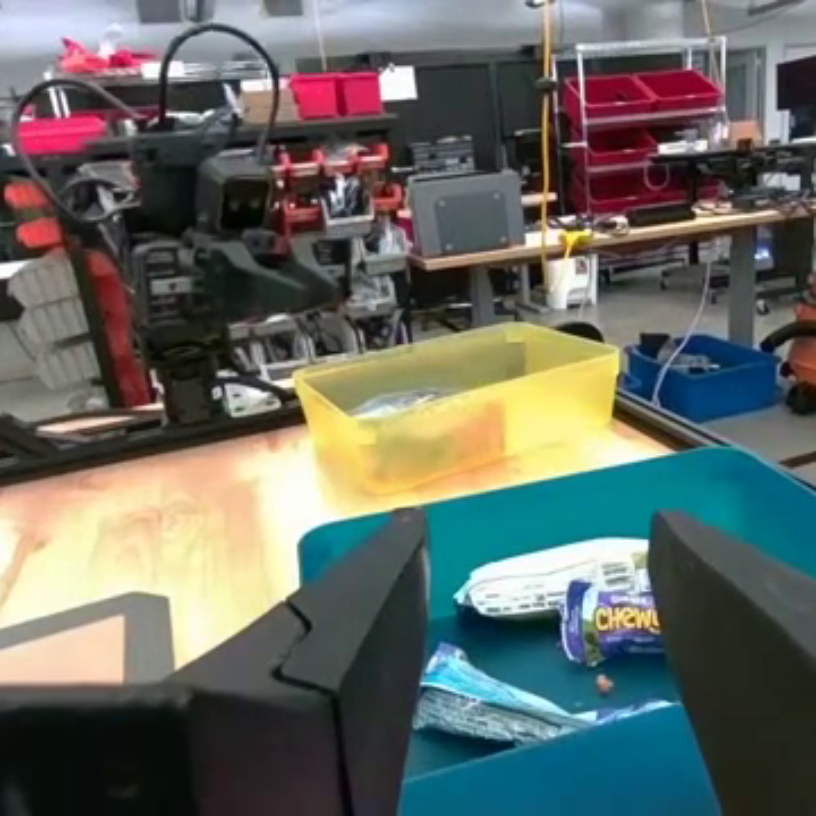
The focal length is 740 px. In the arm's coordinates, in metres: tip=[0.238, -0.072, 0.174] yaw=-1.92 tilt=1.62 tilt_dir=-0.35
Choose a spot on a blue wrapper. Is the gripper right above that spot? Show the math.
Blue wrapper: at (610, 619)
Where the gripper would land: below the picture
Error right in the picture ~ 0.042 m
Error up in the picture ~ 0.218 m
Picture right, in the arm's axes = (cos(yaw), sin(yaw)) = (cos(-1.92), sin(-1.92)) = (-0.342, -0.940)
Picture up, in the arm's axes = (-sin(yaw), cos(yaw)) = (0.940, -0.342)
Move = error right * picture right + error up * picture up = 0.042 * (-0.342, -0.940) + 0.218 * (0.940, -0.342) = (0.191, -0.114) m
New position = tip + move = (0.238, -0.072) + (0.191, -0.114) = (0.429, -0.186) m
Length of the move = sqrt(0.191**2 + (-0.114)**2) = 0.222 m
Lined up (within 0.02 m)? 0.222 >= 0.02, so no
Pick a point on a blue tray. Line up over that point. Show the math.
Blue tray: at (717, 483)
Where the gripper would land: below the picture
Error right in the picture ~ 0.122 m
Error up in the picture ~ 0.303 m
Picture right, in the arm's axes = (cos(yaw), sin(yaw)) = (cos(-1.92), sin(-1.92)) = (-0.342, -0.940)
Picture up, in the arm's axes = (-sin(yaw), cos(yaw)) = (0.940, -0.342)
Move = error right * picture right + error up * picture up = 0.122 * (-0.342, -0.940) + 0.303 * (0.940, -0.342) = (0.243, -0.218) m
New position = tip + move = (0.238, -0.072) + (0.243, -0.218) = (0.481, -0.290) m
Length of the move = sqrt(0.243**2 + (-0.218)**2) = 0.326 m
Lined up already (within 0.02 m)? 0.326 >= 0.02, so no
